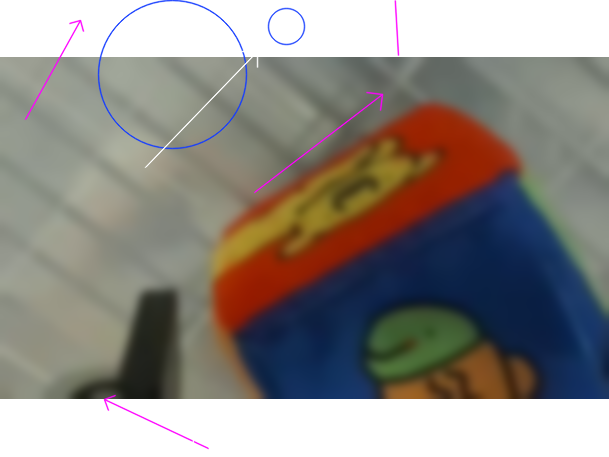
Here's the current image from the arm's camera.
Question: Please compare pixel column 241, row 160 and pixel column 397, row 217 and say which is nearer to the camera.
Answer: Pixel column 397, row 217.

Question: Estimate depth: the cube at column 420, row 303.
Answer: ~16.3 centimeters.

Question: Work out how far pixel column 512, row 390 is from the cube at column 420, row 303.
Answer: ~2.7 centimeters.

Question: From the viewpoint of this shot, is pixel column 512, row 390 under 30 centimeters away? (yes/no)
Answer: Yes.

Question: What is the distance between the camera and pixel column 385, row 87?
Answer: ~23.9 centimeters.

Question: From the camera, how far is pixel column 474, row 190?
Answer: ~16.1 centimeters.

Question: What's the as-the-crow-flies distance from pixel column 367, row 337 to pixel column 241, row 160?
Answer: ~9.8 centimeters.

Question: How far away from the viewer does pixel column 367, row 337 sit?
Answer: ~16.4 centimeters.

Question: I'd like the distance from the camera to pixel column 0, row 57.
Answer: ~23.3 centimeters.

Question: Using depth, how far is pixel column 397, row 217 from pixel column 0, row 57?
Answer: ~13.6 centimeters.

